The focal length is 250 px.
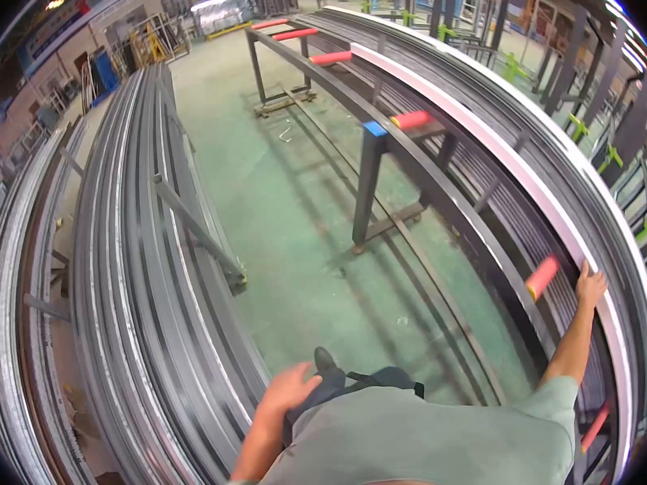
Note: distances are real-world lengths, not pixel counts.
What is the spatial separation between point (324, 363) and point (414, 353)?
0.512 m

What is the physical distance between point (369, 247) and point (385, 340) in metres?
0.599

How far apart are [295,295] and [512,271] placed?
118.5 centimetres

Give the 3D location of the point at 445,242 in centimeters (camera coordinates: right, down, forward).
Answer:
(86.8, -0.2, 161.8)

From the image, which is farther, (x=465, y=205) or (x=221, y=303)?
(x=221, y=303)

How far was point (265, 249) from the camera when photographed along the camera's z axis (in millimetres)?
1631

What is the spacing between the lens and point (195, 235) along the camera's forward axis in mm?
915

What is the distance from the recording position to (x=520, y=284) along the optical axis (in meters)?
0.506

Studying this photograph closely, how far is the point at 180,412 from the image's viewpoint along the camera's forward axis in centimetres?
58.3

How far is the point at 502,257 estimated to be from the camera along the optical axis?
1.744ft

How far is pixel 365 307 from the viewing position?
1.405 m

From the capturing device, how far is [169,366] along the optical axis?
2.161ft

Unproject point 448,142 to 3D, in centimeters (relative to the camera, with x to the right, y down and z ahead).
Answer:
(66.3, -52.9, 111.8)

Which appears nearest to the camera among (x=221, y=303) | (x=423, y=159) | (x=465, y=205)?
(x=465, y=205)

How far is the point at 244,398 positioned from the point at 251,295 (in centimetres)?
84.2

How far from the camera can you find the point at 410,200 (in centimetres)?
177.7

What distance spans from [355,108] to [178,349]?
1093mm

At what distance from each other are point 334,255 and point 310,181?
642mm

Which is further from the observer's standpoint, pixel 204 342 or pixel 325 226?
pixel 325 226

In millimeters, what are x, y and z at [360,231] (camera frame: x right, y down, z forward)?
(198, -59, 1321)

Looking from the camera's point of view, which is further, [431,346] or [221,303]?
[431,346]

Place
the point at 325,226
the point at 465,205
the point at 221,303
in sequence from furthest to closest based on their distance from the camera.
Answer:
the point at 325,226 > the point at 221,303 > the point at 465,205

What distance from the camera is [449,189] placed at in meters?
0.629
